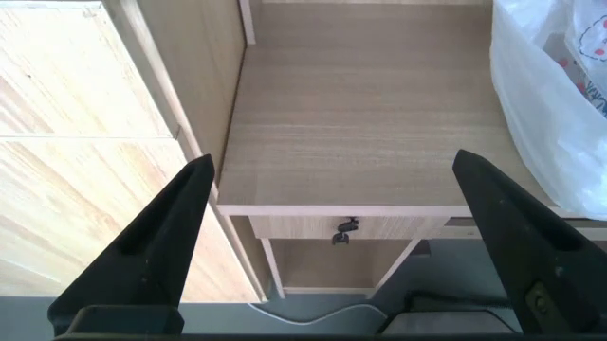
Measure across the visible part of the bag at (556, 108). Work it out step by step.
Physical size ≈ 11.1 cm
Edges: (505, 115), (592, 104)
Size in pixels = sqrt((592 - 505)^2 + (115 - 104)^2) = 88 px
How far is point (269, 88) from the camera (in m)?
0.489
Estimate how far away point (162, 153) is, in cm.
30.6
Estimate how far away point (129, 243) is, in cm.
8.4
